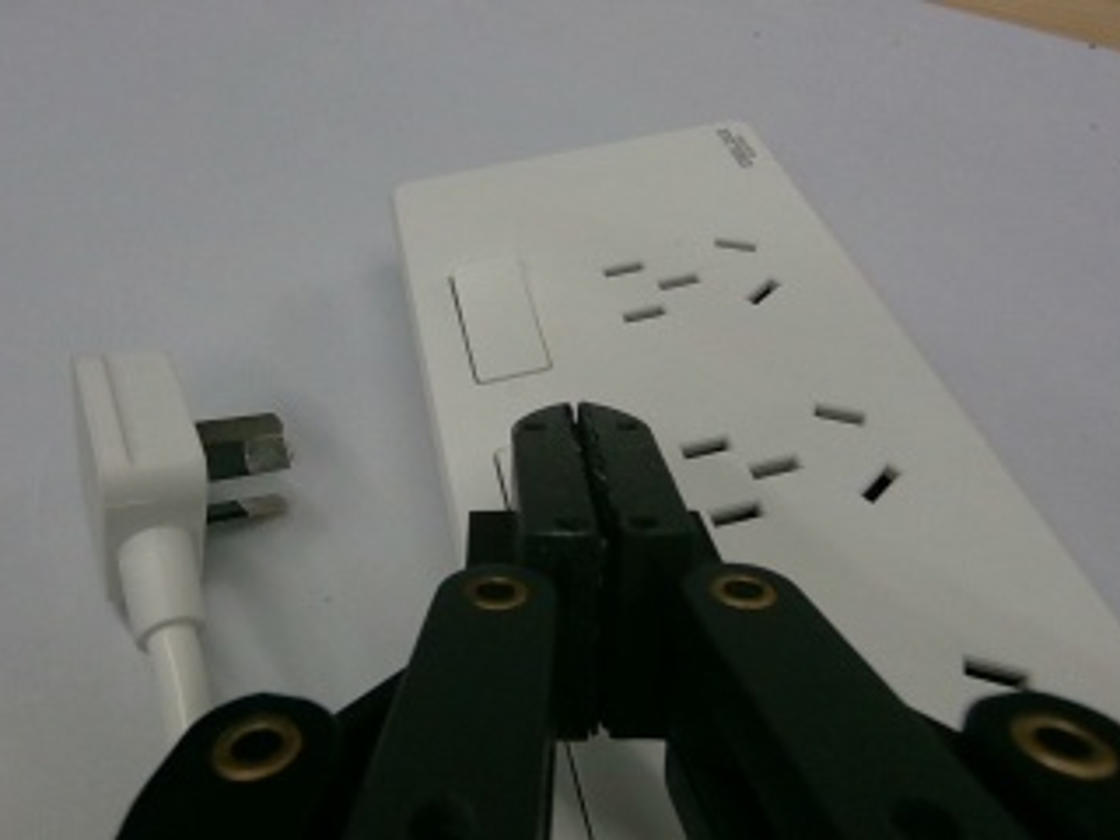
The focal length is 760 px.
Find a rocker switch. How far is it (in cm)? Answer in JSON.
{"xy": [498, 320], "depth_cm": 14.1}
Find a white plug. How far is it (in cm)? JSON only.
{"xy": [145, 460], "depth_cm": 11.7}
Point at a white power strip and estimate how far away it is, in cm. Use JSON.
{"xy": [747, 404], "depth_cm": 12.6}
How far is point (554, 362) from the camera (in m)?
0.135
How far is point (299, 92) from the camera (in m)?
0.243
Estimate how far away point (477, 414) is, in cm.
13.0
